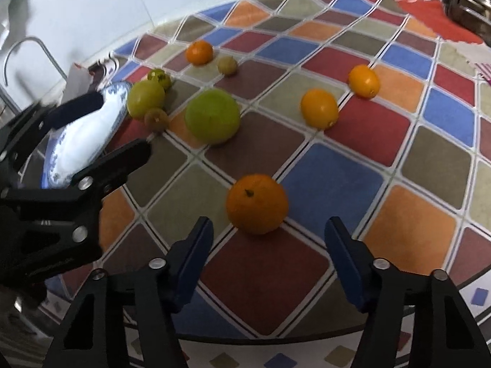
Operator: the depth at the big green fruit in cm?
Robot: roughly 17.2 cm
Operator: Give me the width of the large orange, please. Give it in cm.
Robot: roughly 4.0 cm
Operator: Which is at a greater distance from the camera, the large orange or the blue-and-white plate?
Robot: the blue-and-white plate
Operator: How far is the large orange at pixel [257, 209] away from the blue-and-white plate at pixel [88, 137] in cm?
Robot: roughly 31.9 cm
